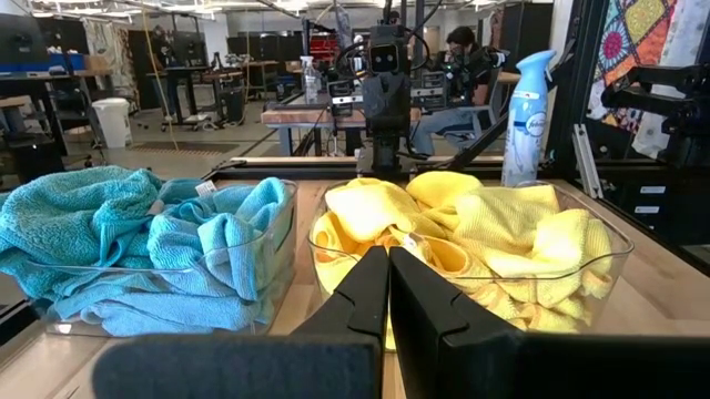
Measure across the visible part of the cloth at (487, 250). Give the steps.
True span ≈ 23.4 cm
Endpoints: (313, 226), (611, 267)
Span in the image = √((611 − 313)² + (267 − 226)²) = 301 px
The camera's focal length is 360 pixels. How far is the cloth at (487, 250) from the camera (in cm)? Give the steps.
Depth = focal length × true span / span in the image = 360 × 23.4 / 301 = 28.0 cm
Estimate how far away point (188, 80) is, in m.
4.61
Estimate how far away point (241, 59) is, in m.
4.64
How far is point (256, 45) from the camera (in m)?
4.63
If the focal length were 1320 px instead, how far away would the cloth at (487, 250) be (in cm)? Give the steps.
Depth = focal length × true span / span in the image = 1320 × 23.4 / 301 = 102.6 cm
